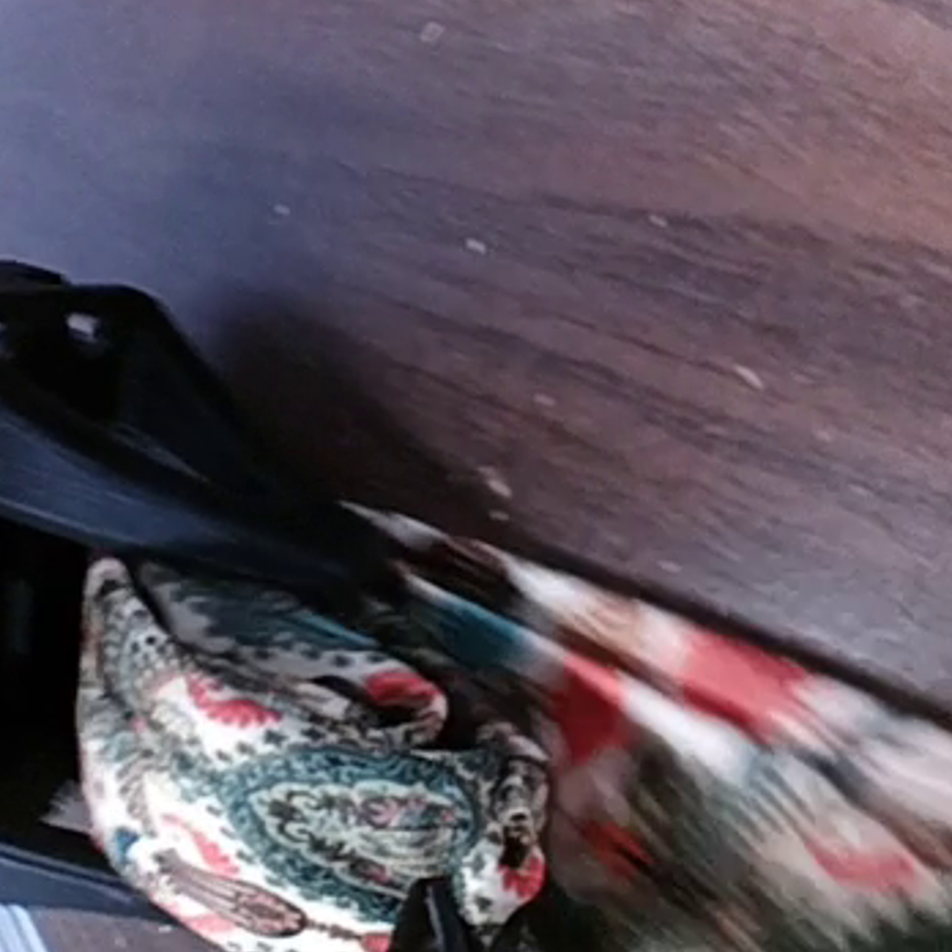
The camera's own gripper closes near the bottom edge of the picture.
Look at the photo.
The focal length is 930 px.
Input: I need to line up with the printed cloth near (841, 893). How far sideways? (in cm)
Output: right by 3.5 centimetres
